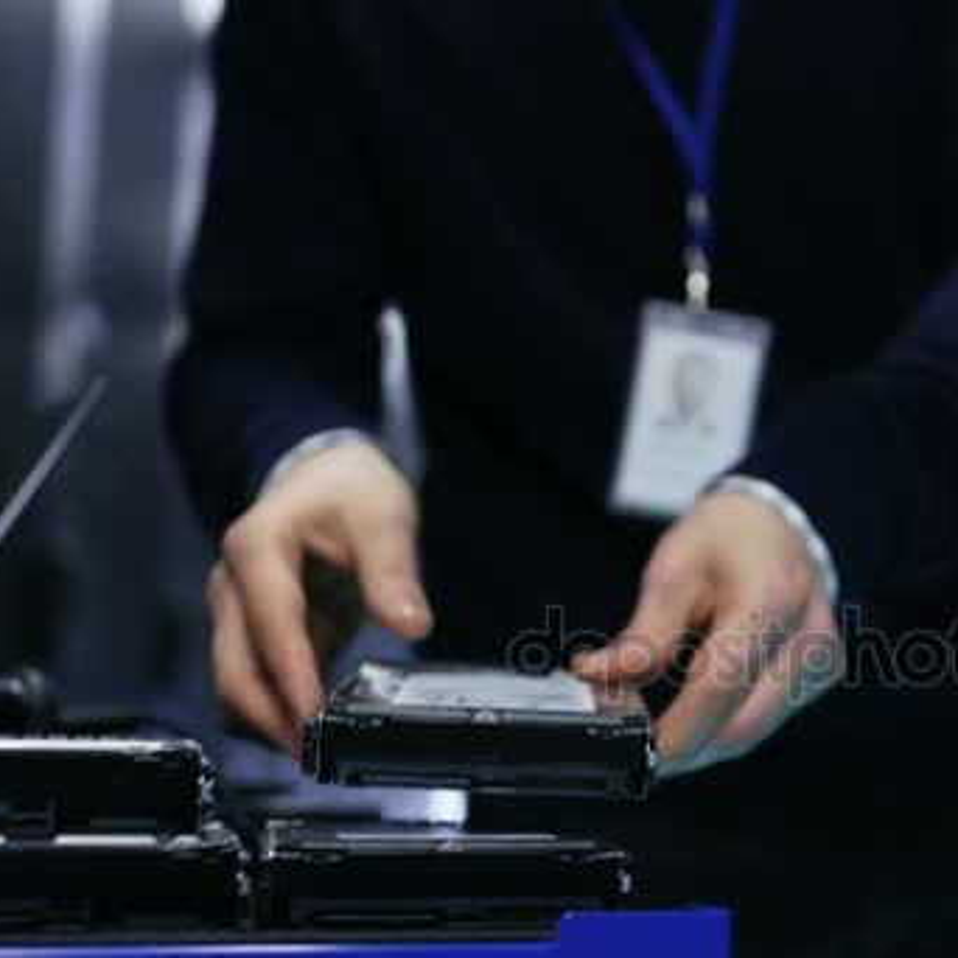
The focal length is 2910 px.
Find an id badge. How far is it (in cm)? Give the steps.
Location: (687, 404)
Edges: (648, 516), (721, 312)
Apparent size = √((721 − 648)² + (516 − 312)²) = 217 px
True size ≈ 9.0 cm
Depth = focal length × true size ÷ apparent size = 2910 × 9.0 ÷ 217 = 120.7 cm
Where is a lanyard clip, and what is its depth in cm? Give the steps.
Location: (698, 253)
Edges: (698, 194), (698, 312)
Apparent size = 312 − 194 = 118 px
True size ≈ 5.0 cm
Depth = focal length × true size ÷ apparent size = 2910 × 5.0 ÷ 118 = 123.3 cm
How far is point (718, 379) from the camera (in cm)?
120.8
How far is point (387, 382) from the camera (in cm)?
129.1
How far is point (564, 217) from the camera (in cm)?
125.1
